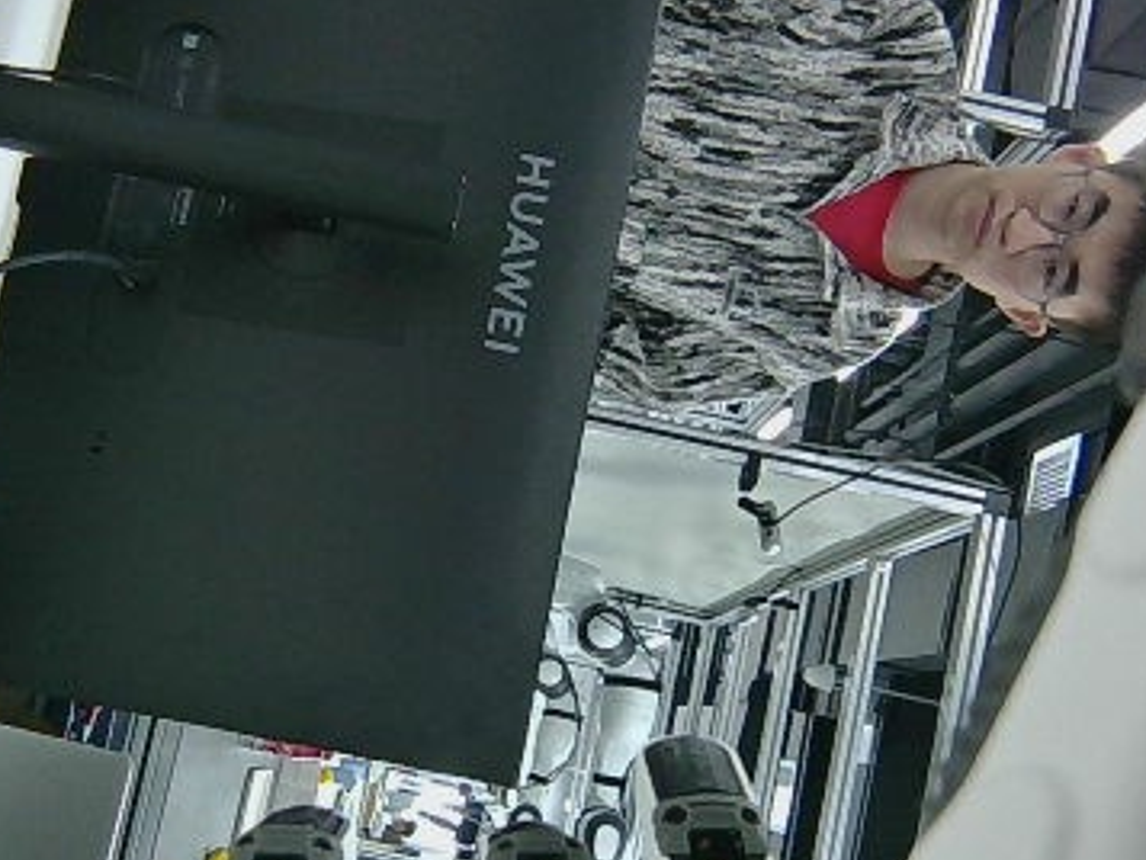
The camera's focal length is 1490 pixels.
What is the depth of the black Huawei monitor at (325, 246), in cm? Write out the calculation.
Actual size ≈ 31.9 cm
Endpoints: (22, 189), (606, 299)
Size in pixels = √((606 - 22)² + (299 - 189)²) = 594 px
Depth = focal length · actual size / size in pixels = 1490 · 31.9 / 594 = 80.0 cm
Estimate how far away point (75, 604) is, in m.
0.757
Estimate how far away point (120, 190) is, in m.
0.791
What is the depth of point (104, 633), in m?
0.751
